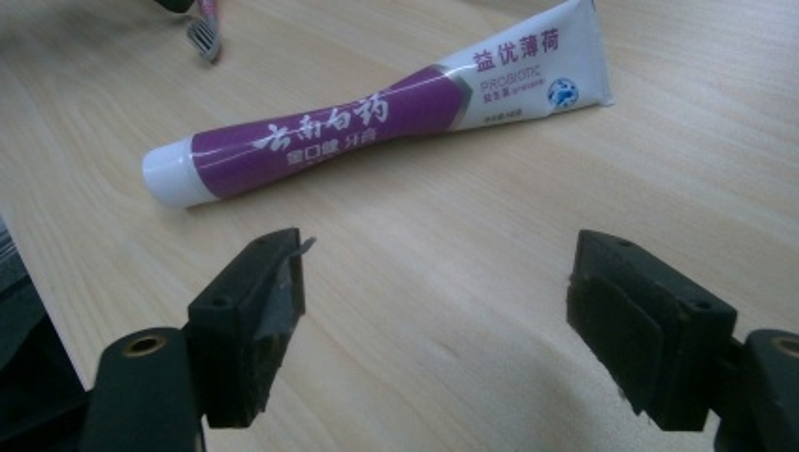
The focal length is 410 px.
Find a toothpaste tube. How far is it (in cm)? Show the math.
Position in the image: (528, 74)
Endpoints: (144, 160), (602, 49)
Apparent span = √((602 - 144)² + (160 - 49)²) = 471 px
Actual span ≈ 19.4 cm
Distance from the camera = focal length · actual span / apparent span = 410 · 19.4 / 471 = 16.9 cm
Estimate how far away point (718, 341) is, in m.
0.06
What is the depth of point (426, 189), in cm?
17.2
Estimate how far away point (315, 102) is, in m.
0.21
